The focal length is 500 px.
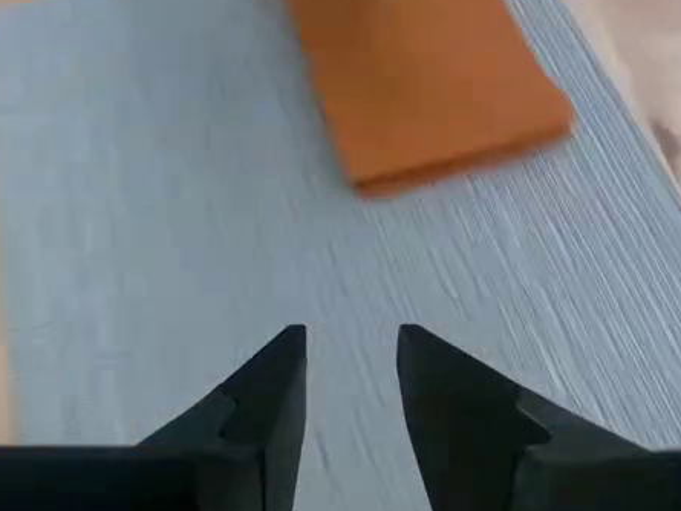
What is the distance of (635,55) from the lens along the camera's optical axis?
309 millimetres

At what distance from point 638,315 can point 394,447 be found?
5.44 inches

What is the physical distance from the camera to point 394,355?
0.243 meters

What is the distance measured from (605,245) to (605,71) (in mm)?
113

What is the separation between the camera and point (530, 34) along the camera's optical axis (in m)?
0.313

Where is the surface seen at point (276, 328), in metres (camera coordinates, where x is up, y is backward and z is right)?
(-0.036, -0.246, -0.033)

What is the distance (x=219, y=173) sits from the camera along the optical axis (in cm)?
27.3

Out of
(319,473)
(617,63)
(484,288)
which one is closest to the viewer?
(319,473)

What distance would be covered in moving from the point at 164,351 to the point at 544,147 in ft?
0.763

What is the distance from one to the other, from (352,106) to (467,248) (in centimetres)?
9.9

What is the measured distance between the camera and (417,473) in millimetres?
226

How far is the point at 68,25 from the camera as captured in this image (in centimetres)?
30.7

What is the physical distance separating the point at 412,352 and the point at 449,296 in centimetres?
16.4

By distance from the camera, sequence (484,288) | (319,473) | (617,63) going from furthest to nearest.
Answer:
(617,63), (484,288), (319,473)

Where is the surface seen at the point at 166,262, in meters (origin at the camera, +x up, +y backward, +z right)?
(-0.004, -0.255, -0.092)

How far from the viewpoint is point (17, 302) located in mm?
245

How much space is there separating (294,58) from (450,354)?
0.258 m

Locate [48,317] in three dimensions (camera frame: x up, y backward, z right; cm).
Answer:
(-3.2, -24.3, -15.1)

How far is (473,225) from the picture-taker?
0.879ft

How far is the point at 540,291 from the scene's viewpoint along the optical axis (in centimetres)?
25.7

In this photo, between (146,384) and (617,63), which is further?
(617,63)

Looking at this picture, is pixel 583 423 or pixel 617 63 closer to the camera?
pixel 583 423
